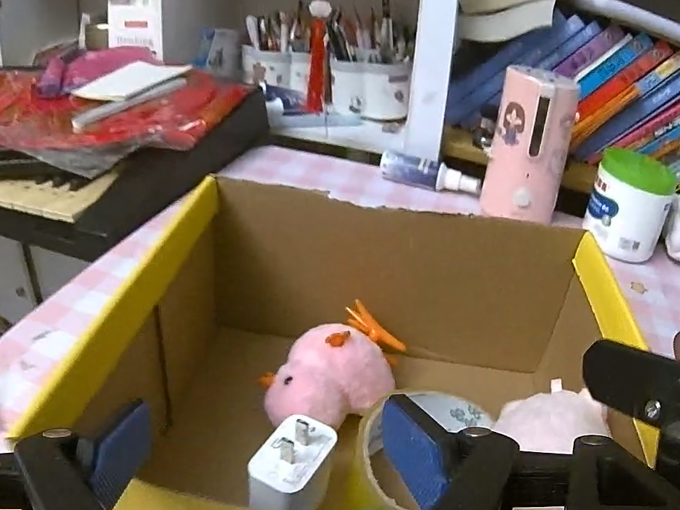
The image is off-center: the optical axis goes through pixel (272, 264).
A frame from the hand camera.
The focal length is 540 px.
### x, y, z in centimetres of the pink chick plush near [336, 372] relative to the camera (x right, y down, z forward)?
(3.7, 5.2, 29.0)

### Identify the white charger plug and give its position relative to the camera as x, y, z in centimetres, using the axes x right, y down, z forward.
(0.8, 8.5, 22.6)

